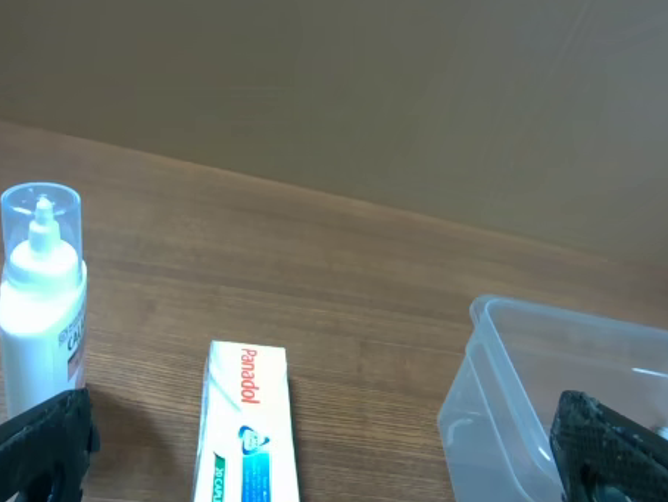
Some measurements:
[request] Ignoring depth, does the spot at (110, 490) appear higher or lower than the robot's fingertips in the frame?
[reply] lower
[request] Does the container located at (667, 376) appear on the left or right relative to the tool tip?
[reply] right
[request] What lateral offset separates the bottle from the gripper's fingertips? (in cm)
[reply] 11.8cm to the left
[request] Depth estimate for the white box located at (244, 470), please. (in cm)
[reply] 23.7cm
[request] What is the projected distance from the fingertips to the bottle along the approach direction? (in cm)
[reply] 9.8cm
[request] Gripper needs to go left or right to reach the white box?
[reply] left
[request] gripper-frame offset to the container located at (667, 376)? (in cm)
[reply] 23.6cm to the right, 15.2cm down, 18.4cm forward
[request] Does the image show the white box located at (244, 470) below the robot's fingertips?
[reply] yes
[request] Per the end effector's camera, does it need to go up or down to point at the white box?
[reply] down
